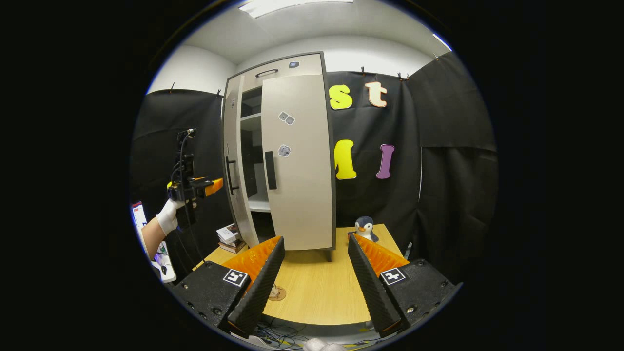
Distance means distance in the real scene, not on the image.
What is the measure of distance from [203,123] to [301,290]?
52.51 inches

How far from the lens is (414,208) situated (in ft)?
3.191

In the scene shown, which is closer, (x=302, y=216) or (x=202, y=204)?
(x=302, y=216)

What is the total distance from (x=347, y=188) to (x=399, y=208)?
472mm

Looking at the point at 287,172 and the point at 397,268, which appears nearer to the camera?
the point at 397,268

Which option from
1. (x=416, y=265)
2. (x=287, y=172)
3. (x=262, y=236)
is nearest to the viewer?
(x=416, y=265)

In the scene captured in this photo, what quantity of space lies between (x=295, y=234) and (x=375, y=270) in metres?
0.524

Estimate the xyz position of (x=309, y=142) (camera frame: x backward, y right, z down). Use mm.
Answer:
(-471, -10, -168)

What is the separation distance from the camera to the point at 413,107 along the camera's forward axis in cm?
76.8

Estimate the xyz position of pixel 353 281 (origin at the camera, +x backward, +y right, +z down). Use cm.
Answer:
(-46.7, 17.2, 44.7)

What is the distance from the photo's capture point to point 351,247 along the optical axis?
0.136 metres

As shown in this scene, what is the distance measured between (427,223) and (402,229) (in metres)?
0.256

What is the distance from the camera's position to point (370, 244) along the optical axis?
0.118 meters

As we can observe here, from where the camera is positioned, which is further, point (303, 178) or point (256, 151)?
point (256, 151)

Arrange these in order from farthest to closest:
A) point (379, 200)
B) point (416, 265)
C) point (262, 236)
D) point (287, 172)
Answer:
point (379, 200), point (262, 236), point (287, 172), point (416, 265)

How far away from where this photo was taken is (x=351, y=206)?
1.055 meters

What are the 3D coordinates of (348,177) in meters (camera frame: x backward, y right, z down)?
(-1.005, 0.252, -0.079)

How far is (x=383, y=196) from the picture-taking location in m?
1.009

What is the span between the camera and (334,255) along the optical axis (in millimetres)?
683

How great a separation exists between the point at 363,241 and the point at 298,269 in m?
0.622

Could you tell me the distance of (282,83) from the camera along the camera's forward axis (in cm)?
41.3

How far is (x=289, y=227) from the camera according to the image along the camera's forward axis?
56.1 cm
